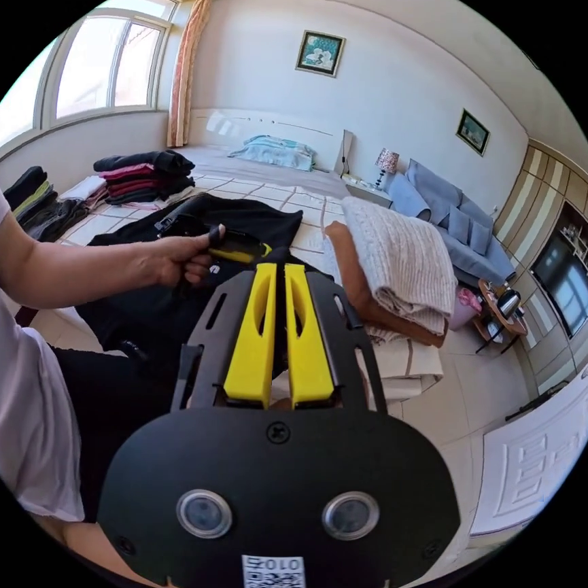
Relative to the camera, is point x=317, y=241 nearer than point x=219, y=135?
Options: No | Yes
Yes

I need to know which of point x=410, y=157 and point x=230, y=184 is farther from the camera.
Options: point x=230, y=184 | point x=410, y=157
point x=410, y=157

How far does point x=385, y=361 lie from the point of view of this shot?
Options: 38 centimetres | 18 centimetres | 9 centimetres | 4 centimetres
38 centimetres

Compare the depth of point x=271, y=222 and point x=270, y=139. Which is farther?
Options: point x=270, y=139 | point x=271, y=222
point x=270, y=139

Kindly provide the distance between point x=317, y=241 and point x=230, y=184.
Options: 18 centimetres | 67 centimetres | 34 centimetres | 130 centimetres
67 centimetres

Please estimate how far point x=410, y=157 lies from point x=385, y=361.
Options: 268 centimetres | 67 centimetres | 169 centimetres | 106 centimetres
268 centimetres

